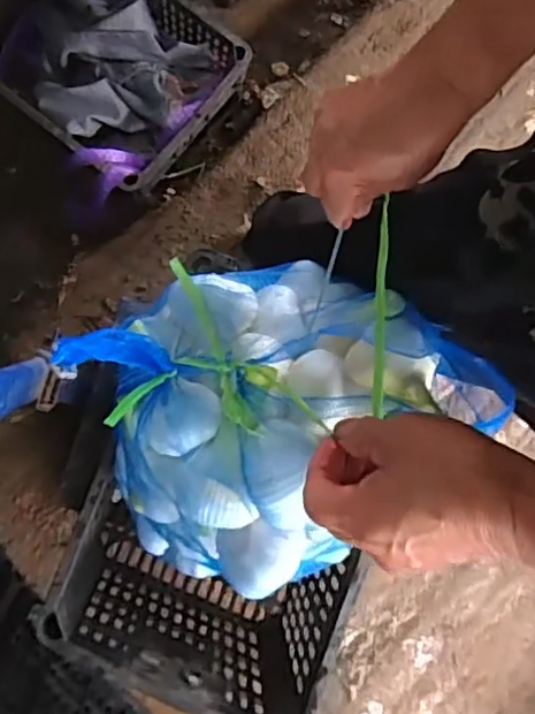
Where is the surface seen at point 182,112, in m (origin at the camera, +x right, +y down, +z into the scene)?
(-0.136, -0.389, 0.981)

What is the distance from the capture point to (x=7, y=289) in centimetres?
109.4

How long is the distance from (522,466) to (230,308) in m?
0.199

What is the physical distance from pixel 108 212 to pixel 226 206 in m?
0.228

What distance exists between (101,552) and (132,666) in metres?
0.215

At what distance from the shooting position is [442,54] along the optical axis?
0.314 m

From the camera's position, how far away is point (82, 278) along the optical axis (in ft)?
3.580

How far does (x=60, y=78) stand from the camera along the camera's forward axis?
1.052m

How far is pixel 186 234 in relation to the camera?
1.063 meters

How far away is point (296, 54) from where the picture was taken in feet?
3.951

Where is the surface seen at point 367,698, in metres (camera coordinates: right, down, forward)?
(0.138, 0.469, 1.132)

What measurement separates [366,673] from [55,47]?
3.596 ft

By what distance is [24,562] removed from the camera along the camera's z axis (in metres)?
1.084

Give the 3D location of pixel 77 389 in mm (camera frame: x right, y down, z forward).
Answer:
(-279, 36, 983)

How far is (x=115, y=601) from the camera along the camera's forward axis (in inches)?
35.33

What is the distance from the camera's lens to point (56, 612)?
0.762 meters
